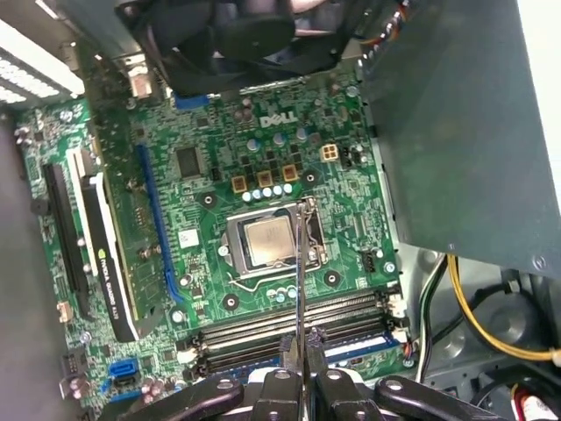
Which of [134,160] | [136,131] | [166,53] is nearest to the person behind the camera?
[166,53]

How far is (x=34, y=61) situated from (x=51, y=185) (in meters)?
0.081

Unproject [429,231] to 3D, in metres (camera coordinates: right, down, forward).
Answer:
(0.093, 0.010, 0.216)

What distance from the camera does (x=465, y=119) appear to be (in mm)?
156

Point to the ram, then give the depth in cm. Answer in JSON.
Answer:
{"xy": [263, 318], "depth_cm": 25.0}

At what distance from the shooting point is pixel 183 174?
247 millimetres

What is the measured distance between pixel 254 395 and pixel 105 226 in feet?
0.392

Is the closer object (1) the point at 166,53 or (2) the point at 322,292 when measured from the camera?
(1) the point at 166,53

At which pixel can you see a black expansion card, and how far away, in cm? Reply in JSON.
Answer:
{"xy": [105, 255], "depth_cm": 17.7}

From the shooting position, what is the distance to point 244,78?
0.654ft

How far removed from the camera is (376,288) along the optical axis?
0.256 metres

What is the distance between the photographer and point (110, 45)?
0.192m

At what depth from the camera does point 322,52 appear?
18.5 centimetres

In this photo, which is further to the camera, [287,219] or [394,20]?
[287,219]

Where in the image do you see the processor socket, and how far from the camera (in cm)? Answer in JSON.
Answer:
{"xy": [267, 245], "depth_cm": 24.6}

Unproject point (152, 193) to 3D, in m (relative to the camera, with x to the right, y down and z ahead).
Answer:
(-0.087, -0.015, 0.237)

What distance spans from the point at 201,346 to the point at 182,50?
0.606ft

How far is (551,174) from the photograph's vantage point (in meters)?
0.116

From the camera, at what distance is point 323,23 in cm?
17.4

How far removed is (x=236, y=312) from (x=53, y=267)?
0.133 m
